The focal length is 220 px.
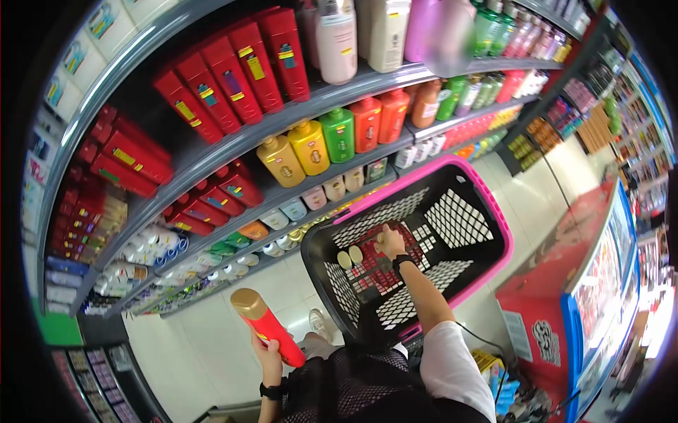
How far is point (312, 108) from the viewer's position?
0.411 metres

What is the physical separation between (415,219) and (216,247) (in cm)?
91.4

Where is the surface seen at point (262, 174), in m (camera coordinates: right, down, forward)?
(-0.280, -0.138, 0.627)

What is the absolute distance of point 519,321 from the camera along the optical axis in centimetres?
98.1

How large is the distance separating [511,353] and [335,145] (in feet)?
6.084

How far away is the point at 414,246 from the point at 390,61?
2.549 ft

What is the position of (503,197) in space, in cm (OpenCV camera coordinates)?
(125.5, -17.6, 148.6)

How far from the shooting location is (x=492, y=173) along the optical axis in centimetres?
153.9

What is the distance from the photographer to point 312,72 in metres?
0.389

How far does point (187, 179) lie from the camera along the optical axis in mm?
354

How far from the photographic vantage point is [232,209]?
621 millimetres

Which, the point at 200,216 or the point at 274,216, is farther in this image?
the point at 274,216

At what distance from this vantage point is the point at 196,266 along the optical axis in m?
0.849

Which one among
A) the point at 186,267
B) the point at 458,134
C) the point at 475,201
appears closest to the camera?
the point at 475,201

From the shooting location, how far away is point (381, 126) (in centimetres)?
62.2

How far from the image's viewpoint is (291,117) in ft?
1.331

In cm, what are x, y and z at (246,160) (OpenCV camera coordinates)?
(-31.4, -17.3, 56.8)

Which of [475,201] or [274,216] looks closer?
[475,201]

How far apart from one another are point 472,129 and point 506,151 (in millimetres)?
834

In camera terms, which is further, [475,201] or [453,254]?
[453,254]

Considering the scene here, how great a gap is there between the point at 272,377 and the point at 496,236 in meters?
0.710

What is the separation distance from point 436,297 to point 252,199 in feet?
1.912

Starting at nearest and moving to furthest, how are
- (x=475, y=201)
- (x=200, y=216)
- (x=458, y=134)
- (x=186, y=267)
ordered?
(x=200, y=216)
(x=475, y=201)
(x=186, y=267)
(x=458, y=134)
